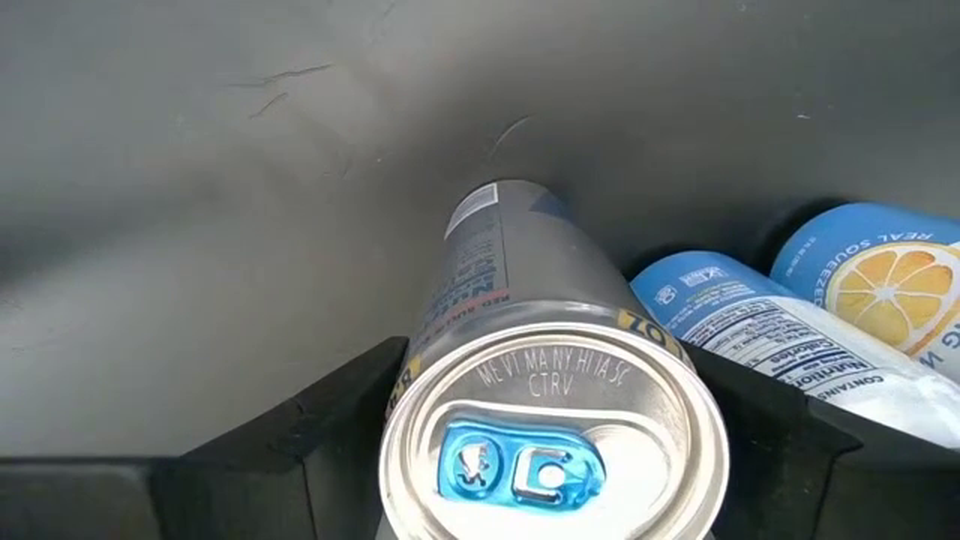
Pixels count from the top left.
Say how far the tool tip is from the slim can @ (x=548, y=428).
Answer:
41mm
